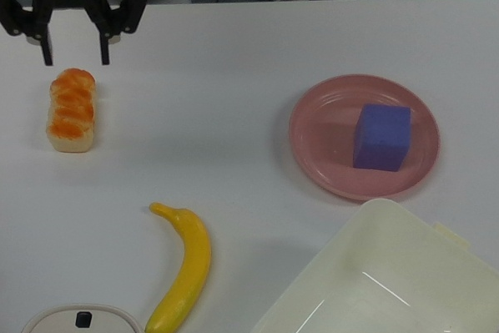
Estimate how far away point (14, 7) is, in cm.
64.0
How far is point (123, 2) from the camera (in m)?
0.644
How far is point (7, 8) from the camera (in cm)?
61.5
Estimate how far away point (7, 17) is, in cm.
62.3
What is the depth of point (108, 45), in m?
0.672
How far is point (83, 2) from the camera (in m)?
0.604
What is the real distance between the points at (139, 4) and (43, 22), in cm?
8.2
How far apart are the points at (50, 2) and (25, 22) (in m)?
0.048
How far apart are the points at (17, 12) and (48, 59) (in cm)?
5.2
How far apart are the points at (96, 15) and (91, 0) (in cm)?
2.0
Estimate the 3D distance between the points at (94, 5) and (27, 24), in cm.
6.9
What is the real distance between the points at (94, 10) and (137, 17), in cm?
3.9
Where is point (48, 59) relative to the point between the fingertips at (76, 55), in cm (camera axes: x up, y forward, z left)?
-0.8, -1.4, 2.3
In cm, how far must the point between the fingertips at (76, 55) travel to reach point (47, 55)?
2.8
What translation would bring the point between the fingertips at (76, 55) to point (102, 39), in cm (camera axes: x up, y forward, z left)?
0.4, -3.3, -2.8
